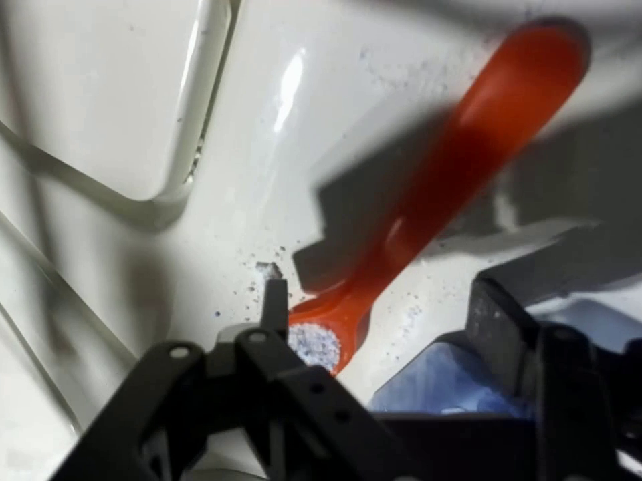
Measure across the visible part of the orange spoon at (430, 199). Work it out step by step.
Actual span ≈ 11.7 cm
Opposite edges: (327, 329), (568, 28)
Span in the image = sqrt((568 - 327)^2 + (329 - 28)^2) = 386 px
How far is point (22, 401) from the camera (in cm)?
34.3
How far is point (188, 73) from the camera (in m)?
0.156
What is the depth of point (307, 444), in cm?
8.6
